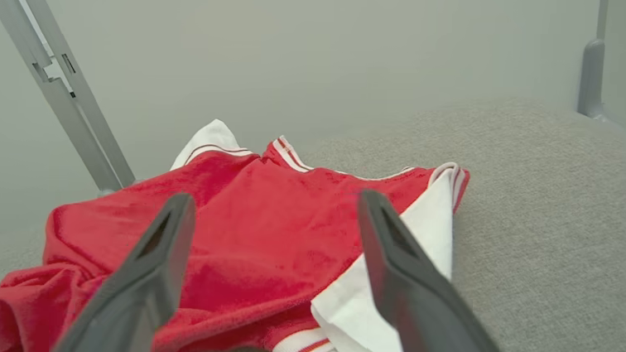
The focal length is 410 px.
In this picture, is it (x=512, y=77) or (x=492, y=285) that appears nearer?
(x=492, y=285)

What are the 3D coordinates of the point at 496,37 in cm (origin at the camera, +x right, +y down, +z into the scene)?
(34.2, -26.0, 80.8)

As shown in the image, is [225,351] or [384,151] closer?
[225,351]

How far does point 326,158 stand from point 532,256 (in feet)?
0.681

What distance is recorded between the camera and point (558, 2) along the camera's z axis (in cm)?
80.4

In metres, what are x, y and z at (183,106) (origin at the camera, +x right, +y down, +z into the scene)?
(-0.238, -0.128, 0.728)

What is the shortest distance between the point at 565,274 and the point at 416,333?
21.1 centimetres

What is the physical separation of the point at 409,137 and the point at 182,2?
0.453m

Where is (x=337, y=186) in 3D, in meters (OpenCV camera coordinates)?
(0.020, 0.009, 0.345)

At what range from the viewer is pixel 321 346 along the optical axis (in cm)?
20.9

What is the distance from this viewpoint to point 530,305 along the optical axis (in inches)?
9.12

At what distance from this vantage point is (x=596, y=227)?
272 millimetres

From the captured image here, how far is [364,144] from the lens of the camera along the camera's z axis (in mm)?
431

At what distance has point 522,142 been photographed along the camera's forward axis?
0.378 meters

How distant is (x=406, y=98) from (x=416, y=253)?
76.8cm

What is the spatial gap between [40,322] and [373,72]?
2.271 feet

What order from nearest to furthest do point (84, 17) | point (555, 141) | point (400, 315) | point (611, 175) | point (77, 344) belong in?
point (77, 344)
point (400, 315)
point (611, 175)
point (555, 141)
point (84, 17)

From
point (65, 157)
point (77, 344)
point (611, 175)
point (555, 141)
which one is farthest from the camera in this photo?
point (65, 157)

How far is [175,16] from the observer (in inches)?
25.74

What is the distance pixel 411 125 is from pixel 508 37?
49.4 cm

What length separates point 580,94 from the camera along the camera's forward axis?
35.79 inches

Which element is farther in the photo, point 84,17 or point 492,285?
point 84,17

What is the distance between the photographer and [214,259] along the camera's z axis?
9.39 inches
